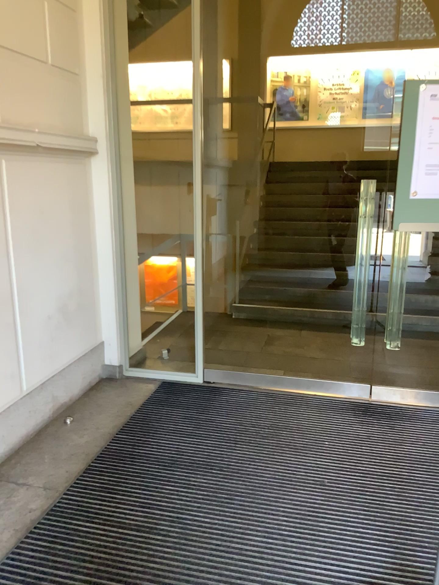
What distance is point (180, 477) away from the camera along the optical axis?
8.43ft

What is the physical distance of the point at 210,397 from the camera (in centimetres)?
351

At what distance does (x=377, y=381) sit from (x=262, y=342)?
1299mm

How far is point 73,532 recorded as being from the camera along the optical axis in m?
2.18

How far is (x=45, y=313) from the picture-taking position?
3057 mm

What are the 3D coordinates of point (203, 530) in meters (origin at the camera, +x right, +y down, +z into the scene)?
(-0.07, 1.09, 2.19)

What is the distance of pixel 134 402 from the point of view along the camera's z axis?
11.3ft

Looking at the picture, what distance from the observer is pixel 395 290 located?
328cm

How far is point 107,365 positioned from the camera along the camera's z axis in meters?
3.86

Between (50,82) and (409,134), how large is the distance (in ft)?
7.94

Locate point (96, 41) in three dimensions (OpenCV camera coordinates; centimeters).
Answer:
(-84, -168, 335)

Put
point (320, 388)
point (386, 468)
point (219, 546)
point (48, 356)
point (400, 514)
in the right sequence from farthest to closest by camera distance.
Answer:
point (320, 388), point (48, 356), point (386, 468), point (400, 514), point (219, 546)

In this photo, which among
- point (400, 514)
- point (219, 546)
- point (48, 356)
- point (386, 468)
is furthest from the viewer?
point (48, 356)

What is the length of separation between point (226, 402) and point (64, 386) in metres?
1.12

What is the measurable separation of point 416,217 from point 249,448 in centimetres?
191

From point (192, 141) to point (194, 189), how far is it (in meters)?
0.33

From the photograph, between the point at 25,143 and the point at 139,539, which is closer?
the point at 139,539

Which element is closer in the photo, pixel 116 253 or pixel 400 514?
pixel 400 514

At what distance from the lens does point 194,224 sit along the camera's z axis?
11.4 ft

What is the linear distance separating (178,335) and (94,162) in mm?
2006

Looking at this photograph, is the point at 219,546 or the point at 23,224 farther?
the point at 23,224

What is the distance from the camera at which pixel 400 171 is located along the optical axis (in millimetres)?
1342

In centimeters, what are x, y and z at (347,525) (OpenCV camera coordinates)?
(59, 109, 222)
